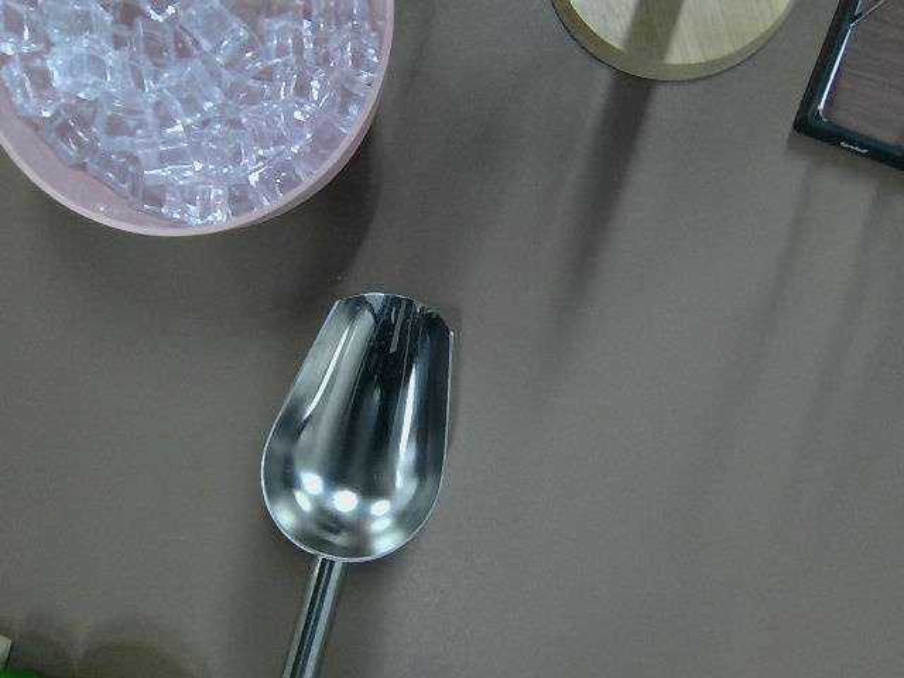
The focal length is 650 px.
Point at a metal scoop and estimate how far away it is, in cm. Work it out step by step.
Location: (356, 444)
Endpoints: (261, 473), (434, 502)
Span in the image = √((434 − 261)² + (502 − 473)²) = 175 px
Real span ≈ 9.6 cm
Distance = focal length × real span ÷ span in the image = 650 × 9.6 ÷ 175 = 35.7 cm
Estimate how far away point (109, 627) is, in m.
0.402
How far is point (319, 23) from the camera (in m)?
0.341
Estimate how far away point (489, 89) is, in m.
0.386
